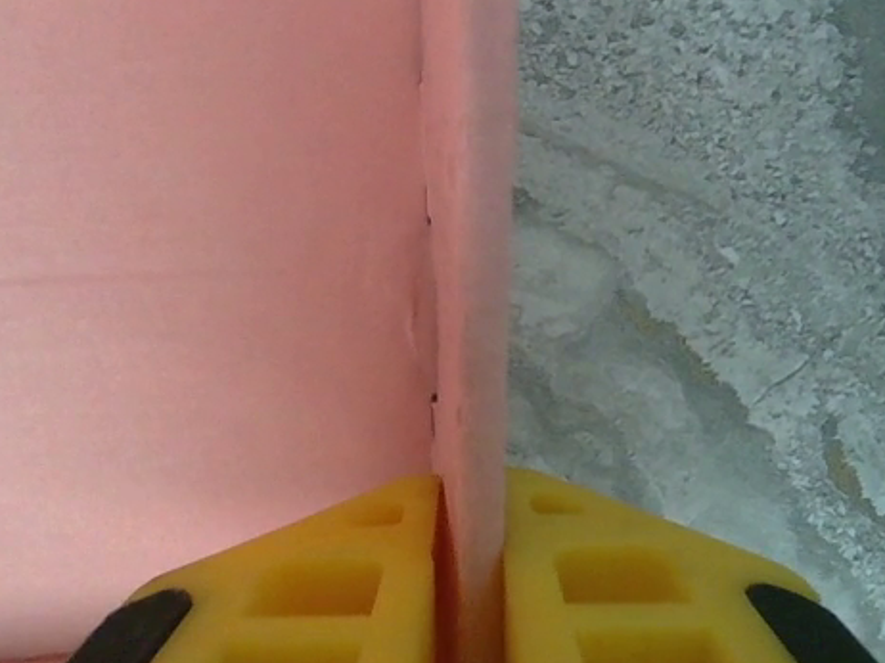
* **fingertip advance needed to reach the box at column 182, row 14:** 2.7 centimeters
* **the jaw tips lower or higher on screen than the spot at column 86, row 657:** higher
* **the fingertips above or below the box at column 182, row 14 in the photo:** below
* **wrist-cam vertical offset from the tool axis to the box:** 5.6 centimeters up
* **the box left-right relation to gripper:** left
